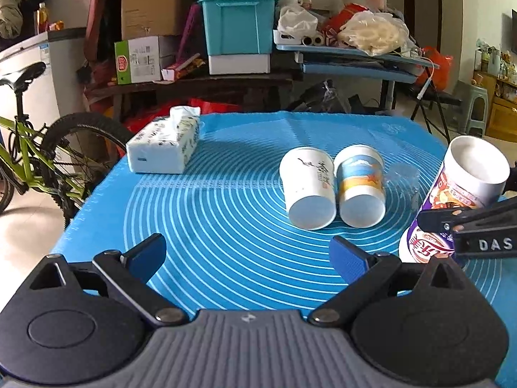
(1) In which direction, rightward or leftward from the camera, would a sideways sweep of the green bicycle bring it into contact with the white cup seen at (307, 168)?
A: rightward
B: leftward
Solution: A
(2) Is it wrong to say that the green bicycle sits right of the white cup from the camera's point of view?
A: no
B: yes
Solution: B
